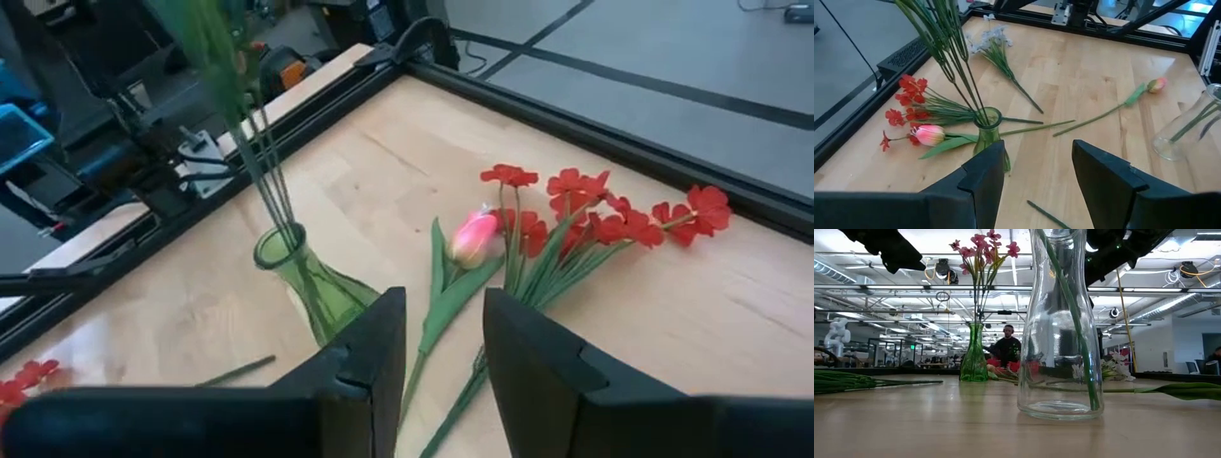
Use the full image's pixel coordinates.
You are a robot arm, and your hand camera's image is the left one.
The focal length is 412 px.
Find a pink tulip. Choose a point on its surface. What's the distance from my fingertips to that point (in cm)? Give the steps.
Where the fingertips would meet: pixel (448, 302), depth ~ 10.9 cm
Pink tulip: pixel (475, 238), depth ~ 32.7 cm
Ahead = object depth - fingertip depth = 32.7 - 10.9 = 21.8 cm
Right of the fingertips ~ 4.2 cm
Down from the fingertips ~ -1.3 cm
Straight-line distance = sqrt(ahead**2 + right**2 + down**2) = sqrt(21.8**2 + 4.2**2 + (-1.3)**2) = 22.2 cm
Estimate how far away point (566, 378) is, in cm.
6.2
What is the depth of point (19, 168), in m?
2.210
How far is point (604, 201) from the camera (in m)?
0.313
